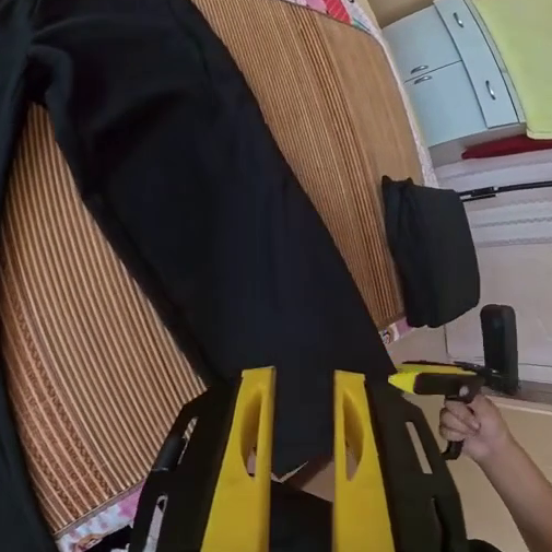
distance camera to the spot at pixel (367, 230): 53.3 centimetres
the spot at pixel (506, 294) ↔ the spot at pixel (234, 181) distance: 183.0 centimetres
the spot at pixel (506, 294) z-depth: 153.3 centimetres
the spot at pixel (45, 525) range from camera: 17.6 centimetres
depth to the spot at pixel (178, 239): 32.1 centimetres
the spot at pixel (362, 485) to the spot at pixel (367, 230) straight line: 50.8 centimetres
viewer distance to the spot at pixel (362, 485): 6.2 centimetres
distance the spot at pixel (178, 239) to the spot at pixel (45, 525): 31.4 centimetres
